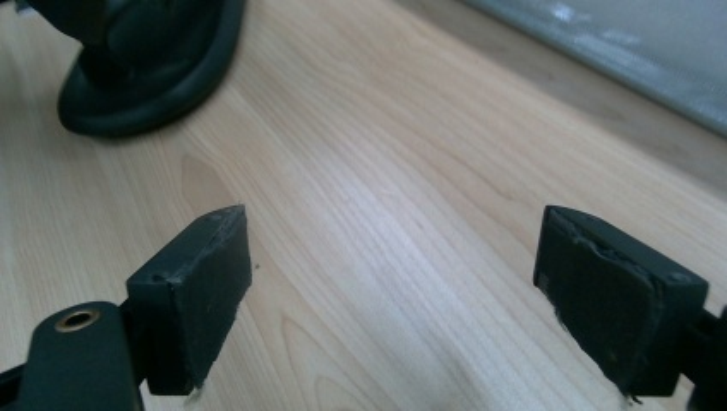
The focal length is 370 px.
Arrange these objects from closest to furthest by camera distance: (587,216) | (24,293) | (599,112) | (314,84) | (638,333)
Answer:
(638,333) → (587,216) → (24,293) → (599,112) → (314,84)

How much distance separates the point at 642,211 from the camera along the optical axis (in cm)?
18.6

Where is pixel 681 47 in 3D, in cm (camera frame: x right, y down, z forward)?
(21.2, -10.5, 24.6)

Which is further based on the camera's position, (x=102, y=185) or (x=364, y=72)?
(x=364, y=72)

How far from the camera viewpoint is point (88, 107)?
0.245 meters

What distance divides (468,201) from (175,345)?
163mm

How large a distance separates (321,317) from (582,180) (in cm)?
15.4

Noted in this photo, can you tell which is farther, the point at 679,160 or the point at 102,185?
the point at 102,185

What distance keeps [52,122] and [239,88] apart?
0.135m

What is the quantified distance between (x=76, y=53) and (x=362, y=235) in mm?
302

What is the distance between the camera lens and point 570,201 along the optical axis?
193 mm

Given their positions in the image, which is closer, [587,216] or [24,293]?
[587,216]

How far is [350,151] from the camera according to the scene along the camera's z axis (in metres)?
0.224

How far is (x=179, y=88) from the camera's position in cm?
24.9

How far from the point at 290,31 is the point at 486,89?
163mm

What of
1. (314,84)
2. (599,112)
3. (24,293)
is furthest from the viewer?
(314,84)

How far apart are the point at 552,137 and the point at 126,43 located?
0.285m

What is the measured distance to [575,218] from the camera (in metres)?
0.083

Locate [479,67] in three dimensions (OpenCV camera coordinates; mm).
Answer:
(81, -95, 257)

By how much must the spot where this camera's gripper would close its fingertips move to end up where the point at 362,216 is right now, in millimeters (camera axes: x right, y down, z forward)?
(-9, 0, 86)

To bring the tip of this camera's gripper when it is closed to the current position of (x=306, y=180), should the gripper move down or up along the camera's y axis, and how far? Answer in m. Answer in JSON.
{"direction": "up", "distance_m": 0.021}

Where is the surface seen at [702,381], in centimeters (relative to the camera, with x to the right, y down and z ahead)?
(5.6, 2.9, 6.2)

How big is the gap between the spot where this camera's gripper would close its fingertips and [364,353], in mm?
75

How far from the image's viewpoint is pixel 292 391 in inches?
6.06

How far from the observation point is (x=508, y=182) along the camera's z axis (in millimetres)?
203

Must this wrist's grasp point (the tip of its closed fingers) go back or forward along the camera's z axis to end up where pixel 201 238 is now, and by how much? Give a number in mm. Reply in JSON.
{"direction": "back", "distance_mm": 36}

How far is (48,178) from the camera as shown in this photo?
233mm
